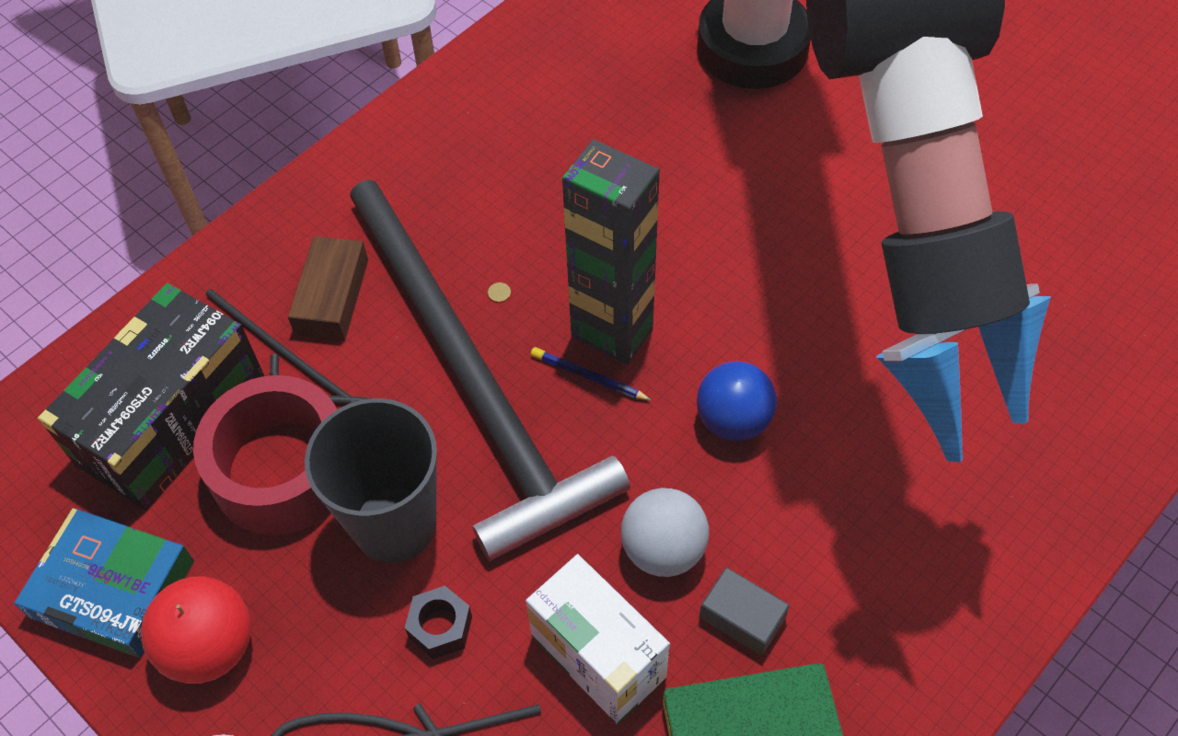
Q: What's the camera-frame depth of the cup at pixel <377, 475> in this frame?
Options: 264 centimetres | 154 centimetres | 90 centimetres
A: 90 centimetres
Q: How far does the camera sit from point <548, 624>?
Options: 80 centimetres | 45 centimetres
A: 80 centimetres
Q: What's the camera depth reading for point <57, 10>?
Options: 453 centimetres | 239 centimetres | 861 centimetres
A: 239 centimetres
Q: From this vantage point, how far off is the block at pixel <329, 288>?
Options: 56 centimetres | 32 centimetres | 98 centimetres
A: 98 centimetres
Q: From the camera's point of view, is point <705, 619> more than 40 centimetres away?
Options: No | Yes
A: Yes
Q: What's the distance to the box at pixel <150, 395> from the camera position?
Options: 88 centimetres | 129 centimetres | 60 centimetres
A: 88 centimetres
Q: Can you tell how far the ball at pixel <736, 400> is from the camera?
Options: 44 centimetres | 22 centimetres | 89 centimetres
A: 89 centimetres
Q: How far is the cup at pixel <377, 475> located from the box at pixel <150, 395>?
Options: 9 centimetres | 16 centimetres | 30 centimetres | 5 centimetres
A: 16 centimetres
